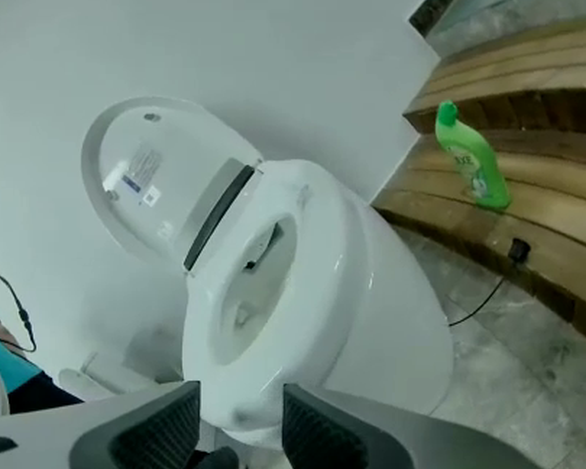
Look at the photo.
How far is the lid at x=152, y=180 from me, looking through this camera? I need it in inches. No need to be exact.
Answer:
Approx. 21 in.
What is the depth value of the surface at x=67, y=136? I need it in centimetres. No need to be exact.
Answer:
Approx. 48 cm.
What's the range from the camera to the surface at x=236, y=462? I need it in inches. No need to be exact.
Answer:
Approx. 19 in.
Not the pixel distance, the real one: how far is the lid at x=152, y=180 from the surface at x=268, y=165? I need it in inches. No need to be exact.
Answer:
Approx. 13 in.
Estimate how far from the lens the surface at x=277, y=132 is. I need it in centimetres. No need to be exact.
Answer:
Approx. 64 cm.
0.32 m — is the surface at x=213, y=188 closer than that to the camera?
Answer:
No.
